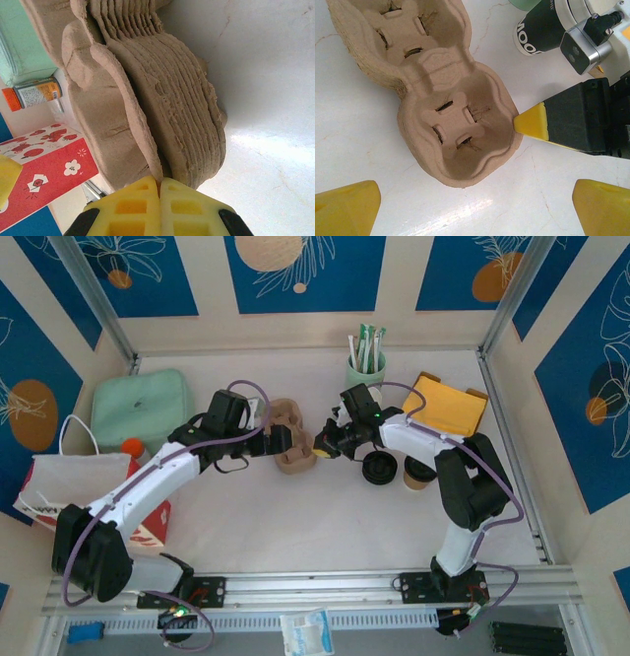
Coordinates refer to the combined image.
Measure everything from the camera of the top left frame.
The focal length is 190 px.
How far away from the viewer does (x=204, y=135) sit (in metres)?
0.111

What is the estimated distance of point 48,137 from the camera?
0.487 m

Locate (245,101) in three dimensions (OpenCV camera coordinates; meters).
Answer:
(0.063, -0.012, 0.138)

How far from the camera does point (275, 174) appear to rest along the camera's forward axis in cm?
14.1

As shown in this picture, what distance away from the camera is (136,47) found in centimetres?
9.7

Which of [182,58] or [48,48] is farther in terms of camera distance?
[48,48]

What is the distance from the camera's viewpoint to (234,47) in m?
0.129

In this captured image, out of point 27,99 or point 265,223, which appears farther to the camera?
point 27,99

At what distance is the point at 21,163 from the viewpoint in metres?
0.374

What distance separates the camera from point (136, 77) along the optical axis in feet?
0.287

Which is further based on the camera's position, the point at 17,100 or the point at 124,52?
the point at 17,100

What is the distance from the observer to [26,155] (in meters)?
0.402

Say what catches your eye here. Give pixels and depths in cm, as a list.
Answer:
- orange can (37, 93): 42.7 cm

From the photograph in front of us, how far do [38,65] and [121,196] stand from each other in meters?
0.372

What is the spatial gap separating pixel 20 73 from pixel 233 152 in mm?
379

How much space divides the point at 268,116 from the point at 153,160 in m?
0.090

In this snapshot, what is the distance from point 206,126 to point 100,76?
75 millimetres

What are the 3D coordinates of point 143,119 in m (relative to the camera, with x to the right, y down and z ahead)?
(-0.006, 0.001, 0.086)
